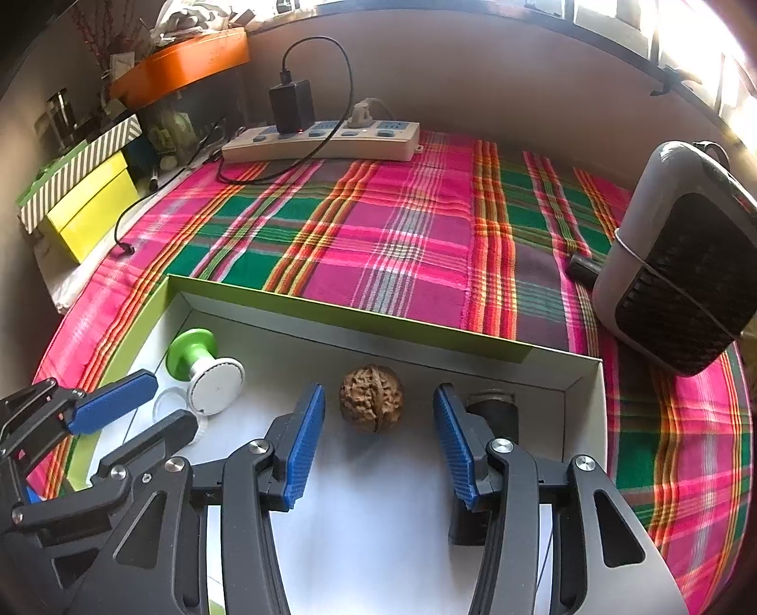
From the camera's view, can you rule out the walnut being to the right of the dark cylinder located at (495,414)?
yes
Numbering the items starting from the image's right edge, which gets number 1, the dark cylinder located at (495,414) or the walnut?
the dark cylinder
